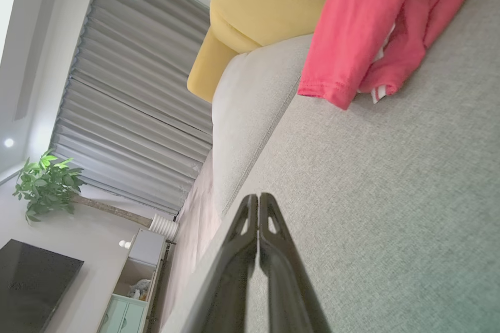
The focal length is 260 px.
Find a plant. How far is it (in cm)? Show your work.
Position in the image: (45, 182)
Edges: (36, 221), (57, 158)
Apparent size = √((57 − 36)² + (221 − 158)²) = 66 px
True size ≈ 79.5 cm
Distance from the camera = focal length × true size / apparent size = 260 × 79.5 / 66 = 313.2 cm
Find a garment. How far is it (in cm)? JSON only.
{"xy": [364, 32], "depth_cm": 18.7}
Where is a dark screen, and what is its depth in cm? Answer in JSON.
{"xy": [2, 291], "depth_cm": 202.0}
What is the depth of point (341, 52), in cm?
21.2
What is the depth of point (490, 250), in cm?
11.2
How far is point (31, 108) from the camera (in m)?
3.257
